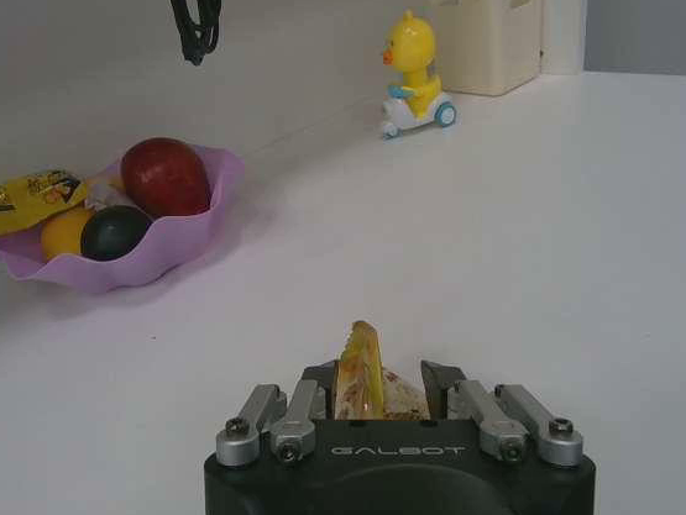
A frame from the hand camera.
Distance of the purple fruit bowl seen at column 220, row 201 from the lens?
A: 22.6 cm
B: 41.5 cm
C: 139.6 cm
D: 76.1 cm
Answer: B
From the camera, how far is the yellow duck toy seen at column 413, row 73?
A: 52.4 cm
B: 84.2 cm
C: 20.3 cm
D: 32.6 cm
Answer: A
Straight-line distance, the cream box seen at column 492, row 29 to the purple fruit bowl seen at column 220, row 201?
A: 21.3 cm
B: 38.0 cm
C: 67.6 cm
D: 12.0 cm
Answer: B
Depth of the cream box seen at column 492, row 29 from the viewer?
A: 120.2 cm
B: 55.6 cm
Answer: B
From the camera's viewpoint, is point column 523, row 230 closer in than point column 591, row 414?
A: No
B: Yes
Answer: A
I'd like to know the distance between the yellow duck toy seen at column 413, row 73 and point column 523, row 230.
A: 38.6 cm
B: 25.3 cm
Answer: B
